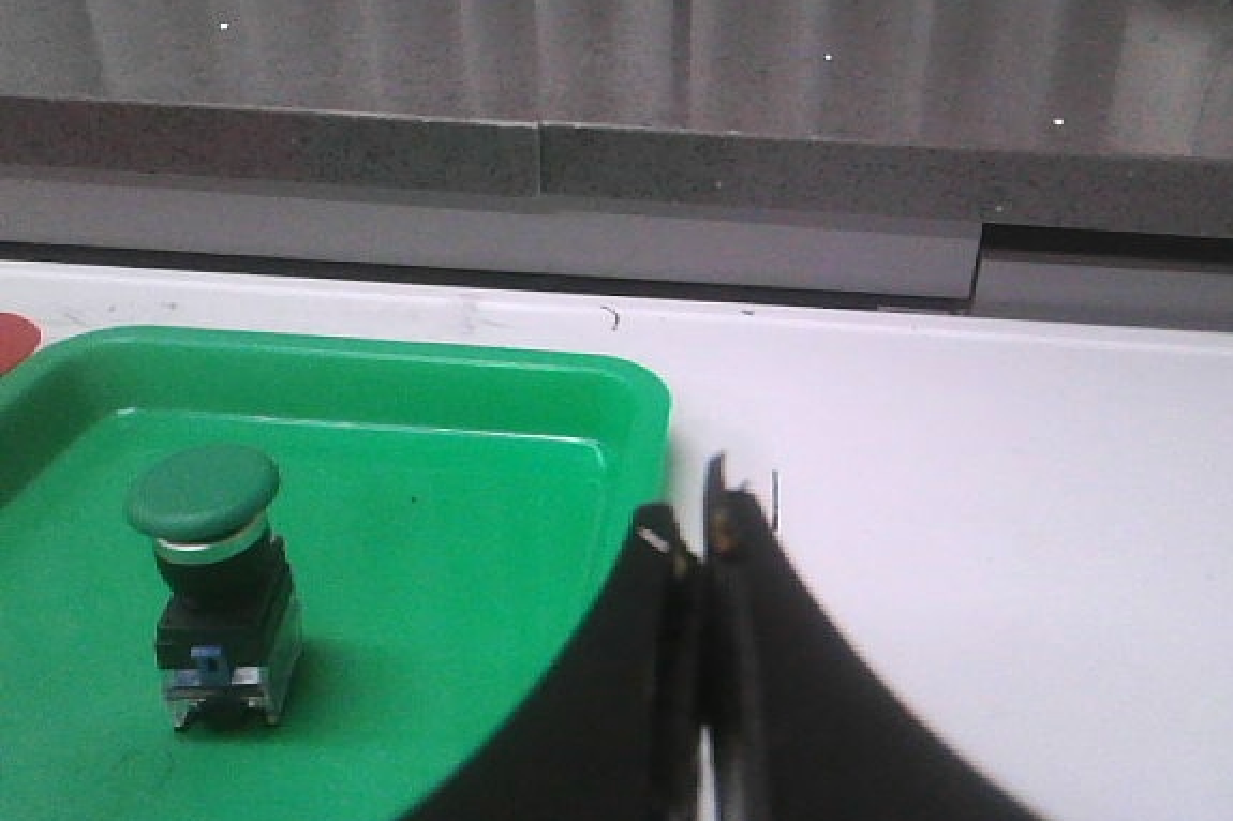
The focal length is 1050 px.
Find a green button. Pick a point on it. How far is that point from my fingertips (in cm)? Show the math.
Where the fingertips would meet: at (706, 582), depth ~ 11.7 cm
Green button: at (206, 489), depth ~ 28.1 cm
Forward = object depth - fingertip depth = 28.1 - 11.7 = 16.4 cm
Right of the fingertips ~ -12.8 cm
Down from the fingertips ~ 2.0 cm
Straight-line distance = sqrt(forward**2 + right**2 + down**2) = sqrt(16.4**2 + (-12.8)**2 + 2.0**2) = 20.9 cm
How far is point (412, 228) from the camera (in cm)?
55.6
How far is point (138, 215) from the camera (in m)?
0.56
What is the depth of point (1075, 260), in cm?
53.8
